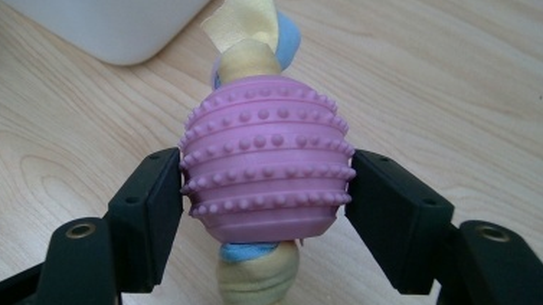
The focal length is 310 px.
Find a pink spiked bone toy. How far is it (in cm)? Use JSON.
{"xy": [267, 150], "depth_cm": 8.2}
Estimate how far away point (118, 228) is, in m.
0.07
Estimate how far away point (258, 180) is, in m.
0.08
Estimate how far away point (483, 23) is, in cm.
23.6
